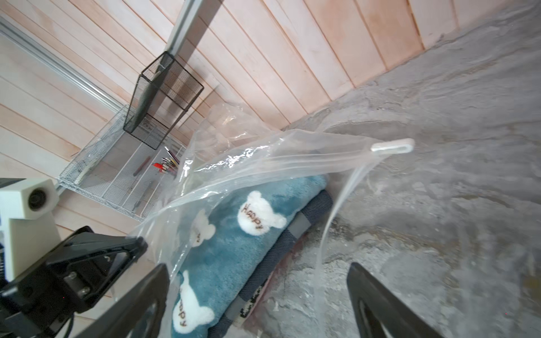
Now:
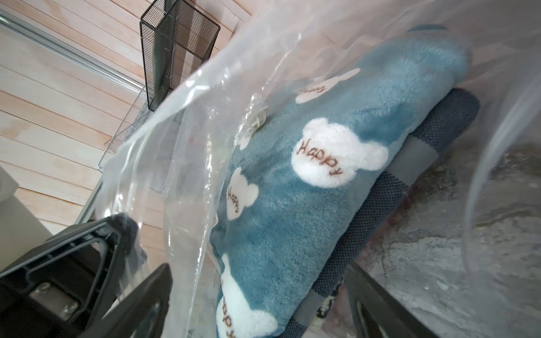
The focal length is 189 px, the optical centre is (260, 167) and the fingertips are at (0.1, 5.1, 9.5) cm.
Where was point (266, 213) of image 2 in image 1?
[217, 245]
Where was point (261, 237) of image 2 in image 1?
[212, 260]
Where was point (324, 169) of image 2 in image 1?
[253, 224]
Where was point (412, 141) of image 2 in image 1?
[299, 214]
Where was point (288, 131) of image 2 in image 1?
[239, 194]
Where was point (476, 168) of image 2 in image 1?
[323, 232]
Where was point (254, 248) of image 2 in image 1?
[207, 267]
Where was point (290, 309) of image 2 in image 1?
[223, 306]
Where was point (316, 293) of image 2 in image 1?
[240, 298]
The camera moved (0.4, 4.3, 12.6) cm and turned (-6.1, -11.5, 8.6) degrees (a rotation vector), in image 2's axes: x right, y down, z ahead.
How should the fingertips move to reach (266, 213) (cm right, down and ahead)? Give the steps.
Match in image 1: (217, 245)
Lens distortion: small, but non-square pixels can throw off triangulation
Estimated depth: about 17.3 cm
Right of the camera: about 0.5 cm
Down from the camera: about 3.9 cm
Offset = (right, down, depth) - fingertips = (0.5, 3.9, 17.3) - (0.1, 5.1, 9.5) = (0.4, -1.2, 7.8) cm
Would the fingertips close on that exact spot? no
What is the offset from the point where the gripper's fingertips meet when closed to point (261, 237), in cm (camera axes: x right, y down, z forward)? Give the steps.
Match in image 1: (212, 260)
Lens distortion: small
Without the rotation = (212, 260) rotated by (6.1, 11.5, -8.6) degrees = (264, 237)
Disparity in x = 264 - 261 = 3 px, too small to triangulate
Estimated depth: about 17.0 cm
Right of the camera: about 0.1 cm
Down from the camera: about 5.9 cm
Offset = (right, down, depth) - fingertips = (0.1, 5.9, 17.0) - (0.1, 5.1, 9.5) = (0.0, 0.8, 7.5) cm
Would the fingertips close on that exact spot? no
